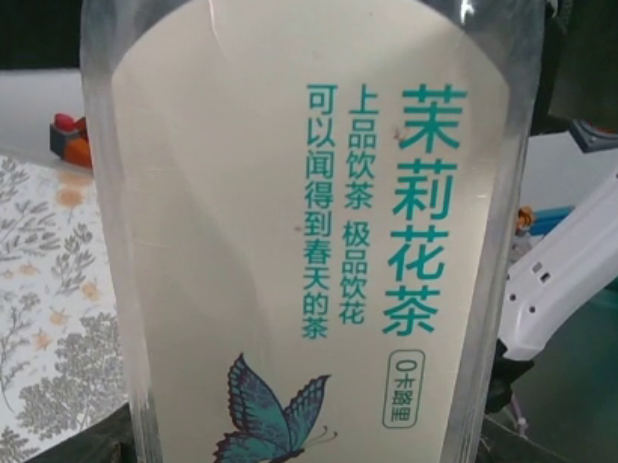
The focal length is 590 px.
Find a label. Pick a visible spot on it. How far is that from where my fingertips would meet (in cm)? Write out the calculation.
Where the fingertips would meet: at (302, 388), depth ≈ 14.9 cm
Label: at (311, 119), depth ≈ 6.4 cm
Forward = object depth - fingertip depth = 6.4 - 14.9 = -8.5 cm
Right of the fingertips ≈ 0.0 cm
Down from the fingertips ≈ -4.0 cm
Straight-line distance = √(forward² + right² + down²) = √((-8.5)² + 0.0² + (-4.0)²) = 9.4 cm
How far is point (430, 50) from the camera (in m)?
0.062
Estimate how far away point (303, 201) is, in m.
0.068
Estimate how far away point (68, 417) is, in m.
0.494
